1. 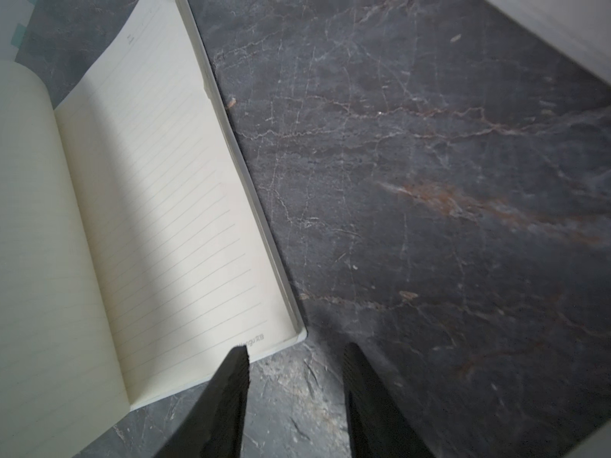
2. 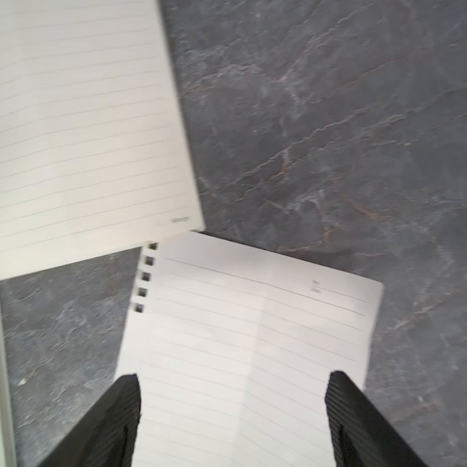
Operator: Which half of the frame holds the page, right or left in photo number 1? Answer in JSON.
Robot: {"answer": "left"}
